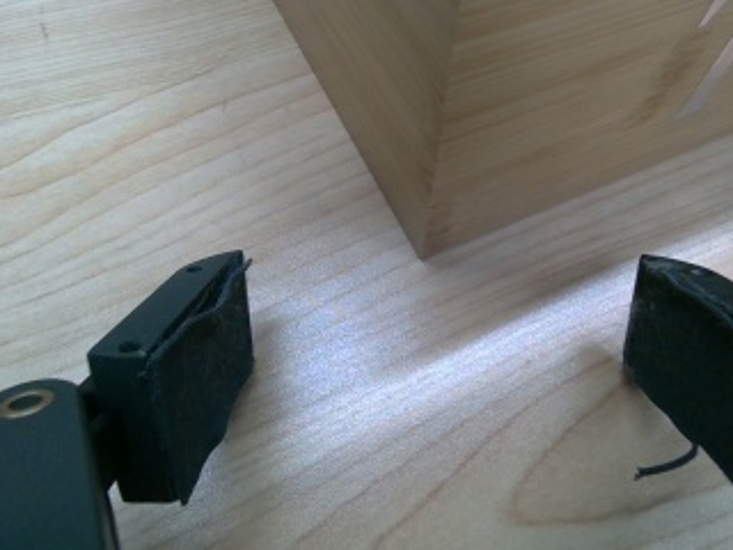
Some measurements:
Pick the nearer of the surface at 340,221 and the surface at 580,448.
the surface at 580,448
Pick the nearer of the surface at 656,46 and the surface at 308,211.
the surface at 656,46
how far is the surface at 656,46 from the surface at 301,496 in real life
100 mm
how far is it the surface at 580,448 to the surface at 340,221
71 mm
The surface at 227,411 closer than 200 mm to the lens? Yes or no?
yes
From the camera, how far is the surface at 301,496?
92 mm
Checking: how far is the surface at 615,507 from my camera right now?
89 mm
